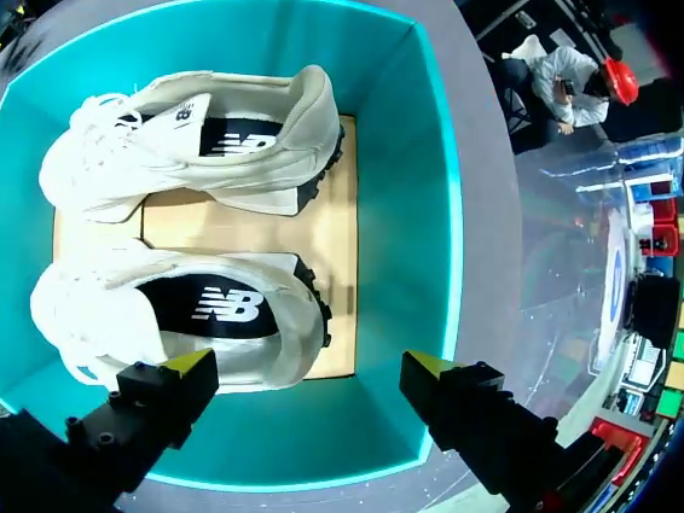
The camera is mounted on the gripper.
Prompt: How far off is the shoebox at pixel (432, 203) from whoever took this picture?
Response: About 0.132 metres.

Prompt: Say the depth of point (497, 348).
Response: About 0.321 metres.

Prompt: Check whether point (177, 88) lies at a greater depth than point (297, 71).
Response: No.

